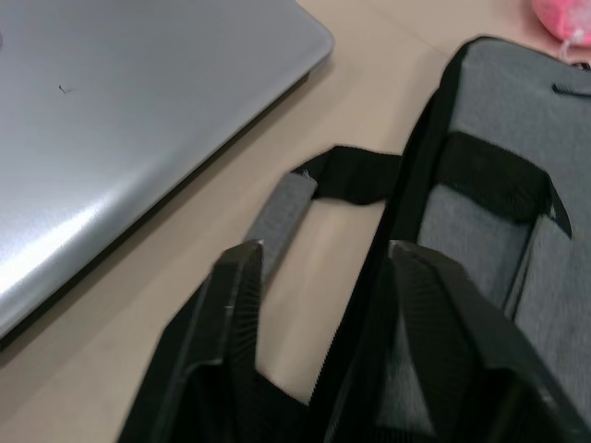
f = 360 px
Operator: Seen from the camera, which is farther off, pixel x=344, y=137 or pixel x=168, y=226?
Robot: pixel x=344, y=137
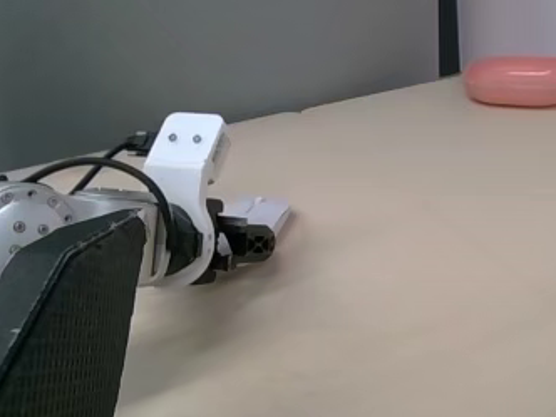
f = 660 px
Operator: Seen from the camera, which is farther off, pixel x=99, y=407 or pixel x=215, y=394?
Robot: pixel x=215, y=394
